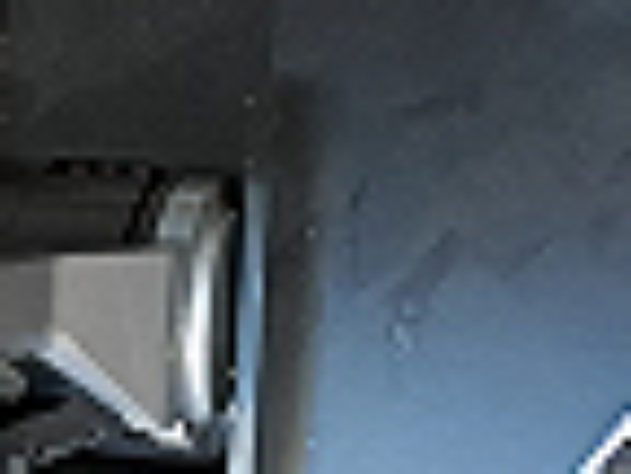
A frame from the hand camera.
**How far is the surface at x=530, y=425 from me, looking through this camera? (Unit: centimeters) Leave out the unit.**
38.6

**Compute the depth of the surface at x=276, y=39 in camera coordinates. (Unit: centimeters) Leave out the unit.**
40.9

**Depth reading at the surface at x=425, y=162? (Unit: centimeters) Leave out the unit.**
39.7

